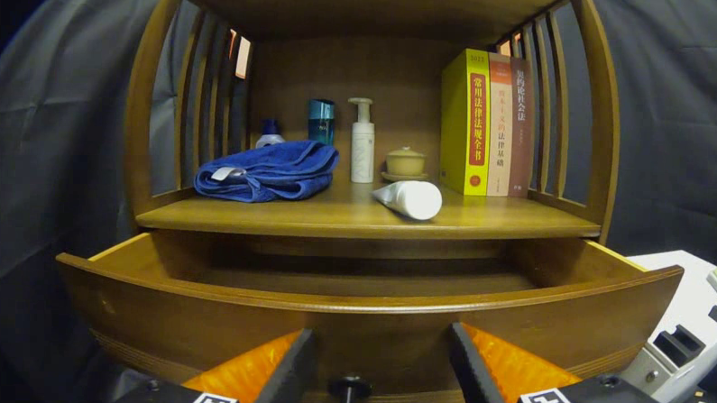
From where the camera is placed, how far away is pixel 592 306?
0.132 meters

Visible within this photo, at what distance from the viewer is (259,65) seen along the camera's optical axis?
23.17 inches

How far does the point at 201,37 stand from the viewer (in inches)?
14.89

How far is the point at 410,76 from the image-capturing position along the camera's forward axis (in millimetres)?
579

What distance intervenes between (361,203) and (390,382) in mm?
259

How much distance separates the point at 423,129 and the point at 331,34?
0.328m

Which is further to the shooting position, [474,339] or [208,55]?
[208,55]

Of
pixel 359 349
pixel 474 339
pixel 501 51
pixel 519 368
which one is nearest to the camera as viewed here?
pixel 519 368

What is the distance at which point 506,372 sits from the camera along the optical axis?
84 millimetres

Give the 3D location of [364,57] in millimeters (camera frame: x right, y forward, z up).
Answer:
(7, 577, 364)

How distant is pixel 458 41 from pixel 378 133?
1.050 feet

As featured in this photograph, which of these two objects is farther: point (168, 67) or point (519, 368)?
point (168, 67)

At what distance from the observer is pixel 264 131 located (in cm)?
58.4

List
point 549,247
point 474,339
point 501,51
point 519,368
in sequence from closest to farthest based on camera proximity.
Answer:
point 519,368, point 474,339, point 549,247, point 501,51

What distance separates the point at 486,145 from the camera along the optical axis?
1.423 ft

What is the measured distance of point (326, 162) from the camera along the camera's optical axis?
1.474 ft

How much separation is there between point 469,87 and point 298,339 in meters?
0.457

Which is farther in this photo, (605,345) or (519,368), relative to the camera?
(605,345)

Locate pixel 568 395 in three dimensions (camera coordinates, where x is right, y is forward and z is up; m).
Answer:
(0.062, 0.052, -0.067)

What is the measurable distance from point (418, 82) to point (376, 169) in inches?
9.41

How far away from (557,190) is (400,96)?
387 mm

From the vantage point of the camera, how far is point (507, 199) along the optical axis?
16.44 inches

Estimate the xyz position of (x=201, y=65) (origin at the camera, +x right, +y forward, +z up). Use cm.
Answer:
(-26.6, 39.1, 26.2)
